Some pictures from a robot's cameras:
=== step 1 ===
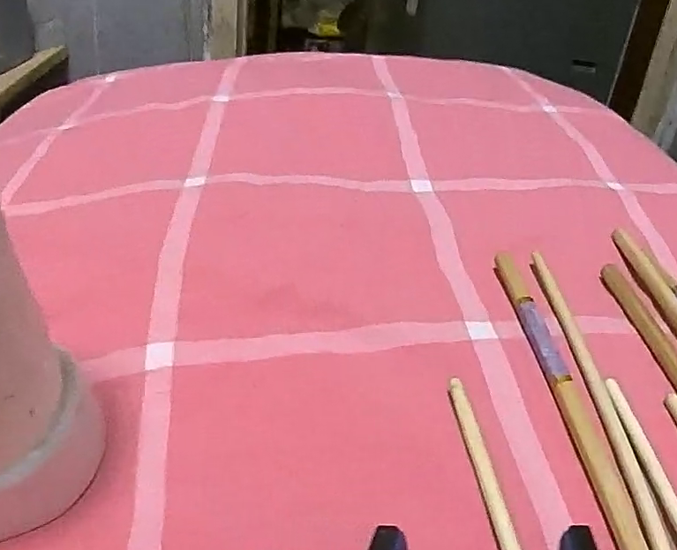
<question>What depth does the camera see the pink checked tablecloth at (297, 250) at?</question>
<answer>Approximately 21.2 centimeters</answer>
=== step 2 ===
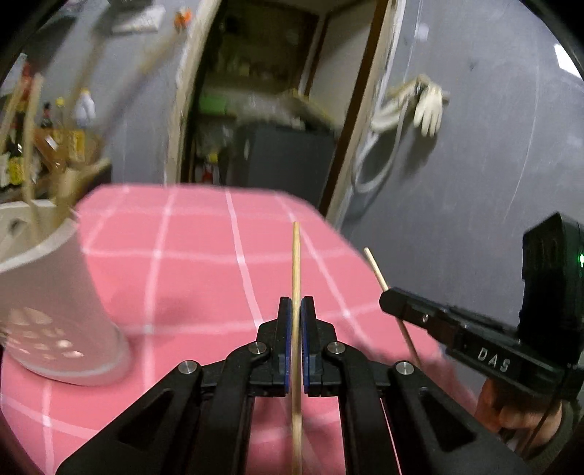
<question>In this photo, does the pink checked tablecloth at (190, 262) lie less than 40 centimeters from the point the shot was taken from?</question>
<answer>Yes</answer>
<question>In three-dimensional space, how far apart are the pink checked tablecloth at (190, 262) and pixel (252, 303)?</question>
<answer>Approximately 9.1 centimeters</answer>
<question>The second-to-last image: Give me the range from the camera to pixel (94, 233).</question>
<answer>Approximately 22.0 centimeters</answer>
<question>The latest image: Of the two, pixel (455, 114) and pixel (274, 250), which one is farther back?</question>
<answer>Pixel (455, 114)</answer>
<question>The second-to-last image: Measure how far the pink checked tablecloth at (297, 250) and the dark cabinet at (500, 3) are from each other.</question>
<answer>Approximately 106.3 centimeters</answer>
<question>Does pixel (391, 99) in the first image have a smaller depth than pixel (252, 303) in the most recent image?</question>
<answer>No</answer>
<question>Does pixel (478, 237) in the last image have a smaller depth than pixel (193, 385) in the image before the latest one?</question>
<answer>No</answer>
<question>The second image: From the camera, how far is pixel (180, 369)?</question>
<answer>Approximately 6.5 centimeters</answer>
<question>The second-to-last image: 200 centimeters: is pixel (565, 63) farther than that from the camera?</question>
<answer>No</answer>
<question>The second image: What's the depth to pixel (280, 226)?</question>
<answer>Approximately 37.4 centimeters</answer>
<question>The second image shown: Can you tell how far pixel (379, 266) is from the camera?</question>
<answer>Approximately 92.6 centimeters</answer>
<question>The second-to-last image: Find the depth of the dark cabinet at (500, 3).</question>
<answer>Approximately 103.6 centimeters</answer>
